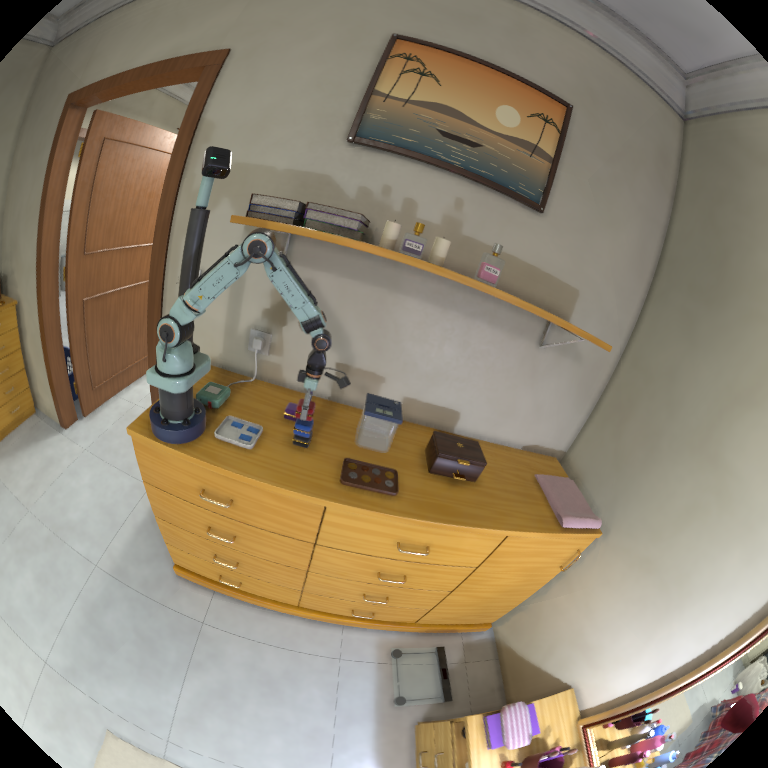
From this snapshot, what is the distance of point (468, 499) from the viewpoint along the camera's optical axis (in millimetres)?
836

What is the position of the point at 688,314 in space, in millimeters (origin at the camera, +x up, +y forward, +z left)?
(250, 667, -1095)

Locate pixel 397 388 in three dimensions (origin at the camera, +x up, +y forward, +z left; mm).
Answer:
(-16, 1085, -49)

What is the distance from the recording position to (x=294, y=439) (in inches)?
32.25

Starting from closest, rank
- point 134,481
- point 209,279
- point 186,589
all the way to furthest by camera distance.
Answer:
point 209,279 → point 186,589 → point 134,481

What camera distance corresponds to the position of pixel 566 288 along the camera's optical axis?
906mm

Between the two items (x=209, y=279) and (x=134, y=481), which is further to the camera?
(x=134, y=481)

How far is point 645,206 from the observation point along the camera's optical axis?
28.59 inches

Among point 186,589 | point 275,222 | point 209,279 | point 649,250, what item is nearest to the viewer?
point 209,279

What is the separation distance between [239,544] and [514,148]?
1.563 metres

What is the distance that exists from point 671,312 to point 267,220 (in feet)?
4.510

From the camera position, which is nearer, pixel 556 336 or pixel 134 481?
pixel 556 336

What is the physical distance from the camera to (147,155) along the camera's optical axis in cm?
117.1

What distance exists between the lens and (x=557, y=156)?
682 millimetres

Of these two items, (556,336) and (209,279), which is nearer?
(209,279)

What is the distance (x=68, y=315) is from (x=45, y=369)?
1.347 ft

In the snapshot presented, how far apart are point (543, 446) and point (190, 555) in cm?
157.2

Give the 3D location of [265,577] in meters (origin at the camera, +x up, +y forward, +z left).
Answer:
(-0.727, 0.912, 0.445)

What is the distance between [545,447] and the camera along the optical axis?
3.964 feet

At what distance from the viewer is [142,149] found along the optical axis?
3.597 ft

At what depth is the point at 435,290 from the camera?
93.1cm

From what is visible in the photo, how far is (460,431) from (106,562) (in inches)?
70.13

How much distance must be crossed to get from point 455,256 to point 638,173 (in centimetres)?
90.4
